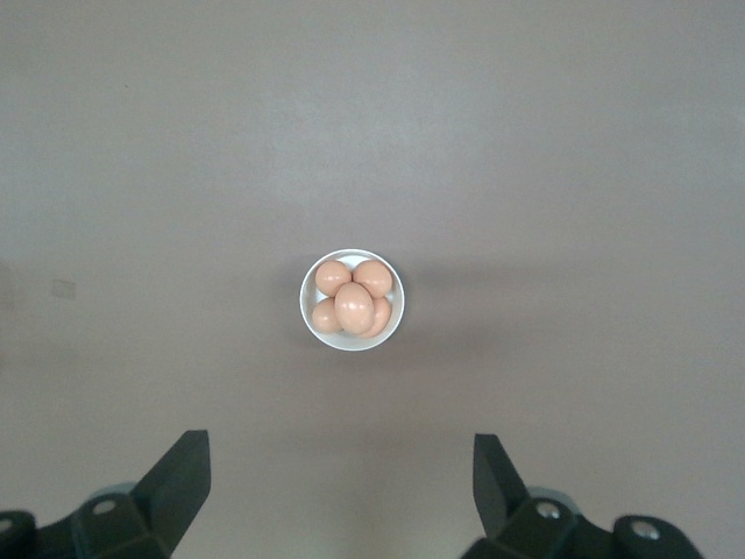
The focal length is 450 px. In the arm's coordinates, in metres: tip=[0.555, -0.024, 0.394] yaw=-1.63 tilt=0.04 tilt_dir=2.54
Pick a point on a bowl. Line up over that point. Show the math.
Bowl: at (342, 340)
Going straight down, the gripper lands at: (369, 287)
Gap right in the image ≈ -0.032 m
Gap up in the image ≈ -0.065 m
Image right, in the arm's axes = (cos(yaw), sin(yaw)) = (cos(-1.63), sin(-1.63)) = (-0.059, -0.998)
Image up, in the arm's axes = (-sin(yaw), cos(yaw)) = (0.998, -0.059)
Move = gap right × image right + gap up × image up = -0.032 × (-0.059, -0.998) + (-0.065) × (0.998, -0.059) = (-0.063, 0.036) m
Goal = tip + move = (0.555, -0.024) + (-0.063, 0.036) = (0.492, 0.012) m
Length of the move = √((-0.063)² + 0.036²) = 0.073 m
Lined up before the move (within 0.02 m)? 0.073 ≥ 0.02, so no
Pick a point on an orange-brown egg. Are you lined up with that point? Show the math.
Orange-brown egg: at (332, 274)
Going straight down, the gripper lands at: (369, 287)
Gap right in the image ≈ -0.041 m
Gap up in the image ≈ 0.016 m
Image right, in the arm's axes = (cos(yaw), sin(yaw)) = (cos(-1.63), sin(-1.63)) = (-0.059, -0.998)
Image up, in the arm's axes = (-sin(yaw), cos(yaw)) = (0.998, -0.059)
Move = gap right × image right + gap up × image up = -0.041 × (-0.059, -0.998) + 0.016 × (0.998, -0.059) = (0.018, 0.040) m
Goal = tip + move = (0.555, -0.024) + (0.018, 0.040) = (0.573, 0.016) m
Length of the move = √(0.018² + 0.040²) = 0.044 m
Lined up (within 0.02 m)? 0.044 ≥ 0.02, so no
